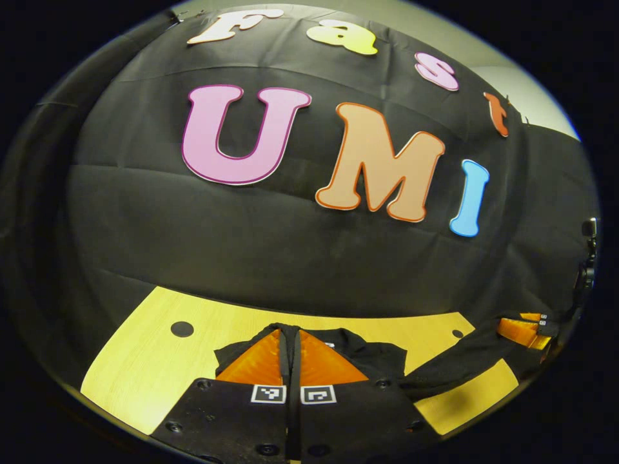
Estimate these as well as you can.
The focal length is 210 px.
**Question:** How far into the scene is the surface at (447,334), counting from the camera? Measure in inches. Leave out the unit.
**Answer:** 19.9

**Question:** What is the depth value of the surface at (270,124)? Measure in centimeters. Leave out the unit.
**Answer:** 42.2

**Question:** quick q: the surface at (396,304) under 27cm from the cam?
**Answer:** no

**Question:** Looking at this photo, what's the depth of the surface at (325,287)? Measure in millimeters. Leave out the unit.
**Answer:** 573

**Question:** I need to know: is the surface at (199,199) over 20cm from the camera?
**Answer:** yes

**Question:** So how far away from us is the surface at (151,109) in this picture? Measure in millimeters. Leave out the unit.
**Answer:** 352

